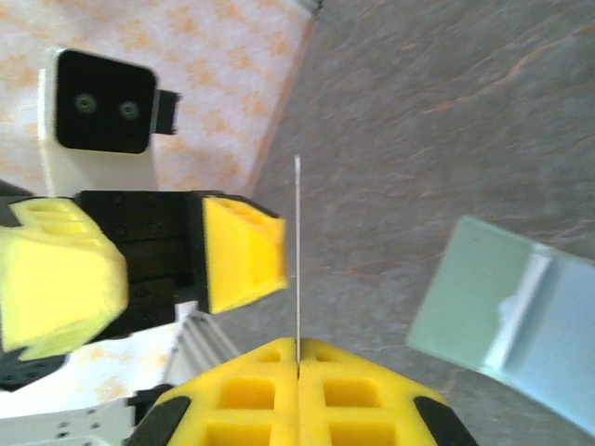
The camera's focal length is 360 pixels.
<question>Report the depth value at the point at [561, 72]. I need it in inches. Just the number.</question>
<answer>11.9</answer>
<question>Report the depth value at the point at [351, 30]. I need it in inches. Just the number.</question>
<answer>23.7</answer>
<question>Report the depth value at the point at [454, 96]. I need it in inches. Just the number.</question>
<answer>15.2</answer>
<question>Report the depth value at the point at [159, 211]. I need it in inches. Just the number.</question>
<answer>7.2</answer>
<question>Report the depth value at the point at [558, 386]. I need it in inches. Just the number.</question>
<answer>9.1</answer>
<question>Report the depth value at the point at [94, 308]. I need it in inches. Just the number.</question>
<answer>3.9</answer>
